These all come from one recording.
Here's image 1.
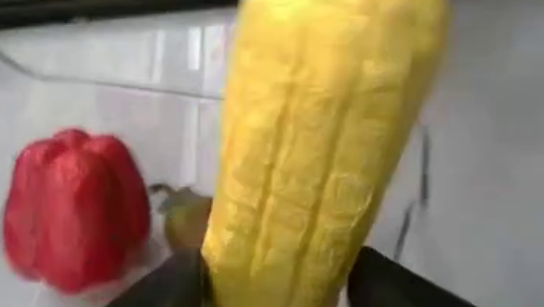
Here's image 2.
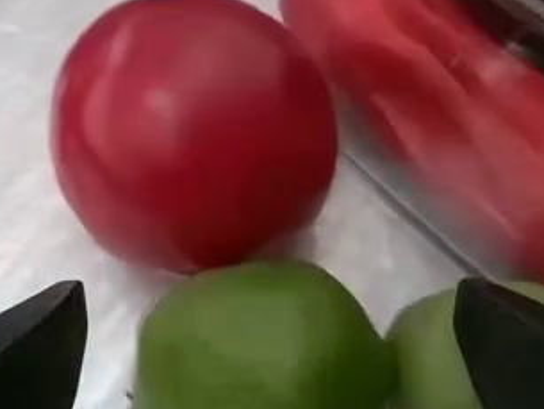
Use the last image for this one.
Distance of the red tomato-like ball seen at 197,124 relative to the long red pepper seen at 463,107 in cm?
Estimated: 7.1 cm.
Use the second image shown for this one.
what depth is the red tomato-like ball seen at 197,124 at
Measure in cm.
Looks like 11.6 cm.
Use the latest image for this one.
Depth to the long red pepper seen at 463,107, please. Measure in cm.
The camera is 15.0 cm from the long red pepper seen at 463,107.
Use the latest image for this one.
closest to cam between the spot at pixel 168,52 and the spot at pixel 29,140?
Closer: the spot at pixel 168,52
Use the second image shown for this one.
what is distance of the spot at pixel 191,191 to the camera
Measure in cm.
11.9 cm from the camera.
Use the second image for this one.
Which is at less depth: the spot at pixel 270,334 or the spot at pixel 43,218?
It's the spot at pixel 270,334.
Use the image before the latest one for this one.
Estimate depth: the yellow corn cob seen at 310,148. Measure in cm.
8.4 cm, roughly.
